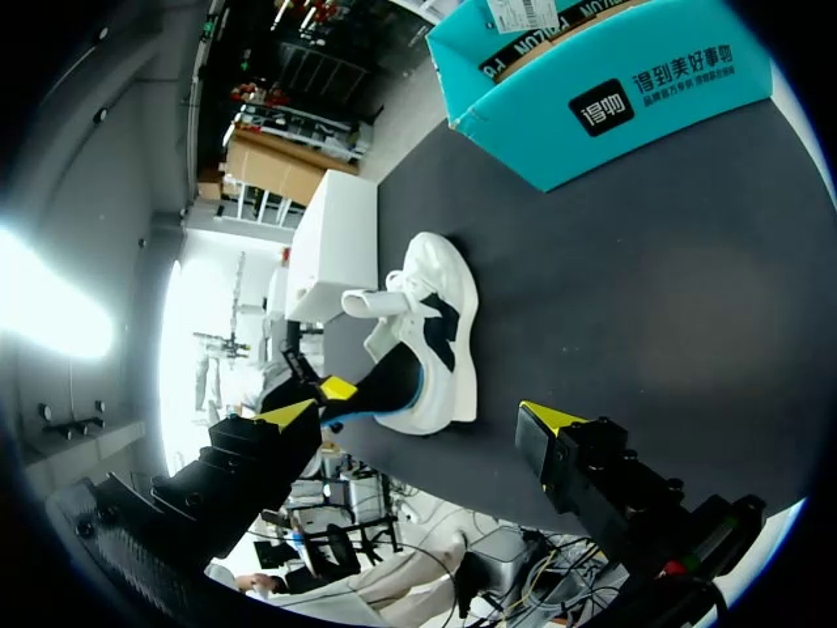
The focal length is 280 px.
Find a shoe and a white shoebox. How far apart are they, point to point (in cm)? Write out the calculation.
Shoe: at (428, 304), depth ≈ 35.4 cm
White shoebox: at (335, 238), depth ≈ 56.6 cm
Gap in the image plane ≈ 24.1 cm
Depth gap = 56.6 - 35.4 = 21.2 cm
Distance = √(gap in the image plane² + depth gap²) = √(24.1² + 21.2²) = 32.1 cm
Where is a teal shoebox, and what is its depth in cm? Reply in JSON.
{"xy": [580, 111], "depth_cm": 16.7}
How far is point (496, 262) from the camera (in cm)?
35.2
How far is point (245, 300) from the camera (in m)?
4.104
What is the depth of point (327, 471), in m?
1.959
